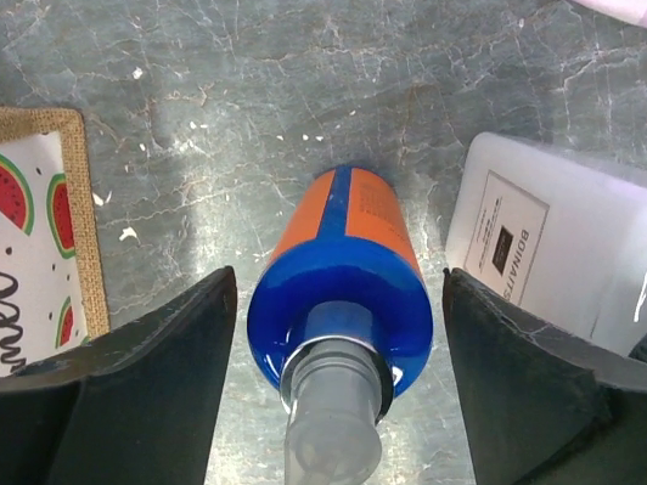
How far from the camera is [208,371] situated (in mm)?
121

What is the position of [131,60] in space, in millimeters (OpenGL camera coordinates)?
(-100, 96, -249)

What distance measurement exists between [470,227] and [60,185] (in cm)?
21.8

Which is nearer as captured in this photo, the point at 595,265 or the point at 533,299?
the point at 595,265

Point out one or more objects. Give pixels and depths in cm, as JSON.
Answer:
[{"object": "white bottle", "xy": [589, 242], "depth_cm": 11.5}]

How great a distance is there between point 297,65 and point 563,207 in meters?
0.160

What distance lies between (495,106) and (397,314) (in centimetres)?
15.6

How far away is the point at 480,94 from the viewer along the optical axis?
0.785 feet

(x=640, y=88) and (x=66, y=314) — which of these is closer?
(x=640, y=88)

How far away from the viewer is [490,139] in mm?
220

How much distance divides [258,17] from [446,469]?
30.1 centimetres

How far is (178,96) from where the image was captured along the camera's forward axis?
253 millimetres

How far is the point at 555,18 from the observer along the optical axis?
0.225 meters

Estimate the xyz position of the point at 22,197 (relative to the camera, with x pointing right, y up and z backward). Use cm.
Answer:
(-14.5, 2.2, -23.3)

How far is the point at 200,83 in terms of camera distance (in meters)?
0.250

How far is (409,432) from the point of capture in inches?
12.20

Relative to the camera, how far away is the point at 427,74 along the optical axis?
0.239 meters

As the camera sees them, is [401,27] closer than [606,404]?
No
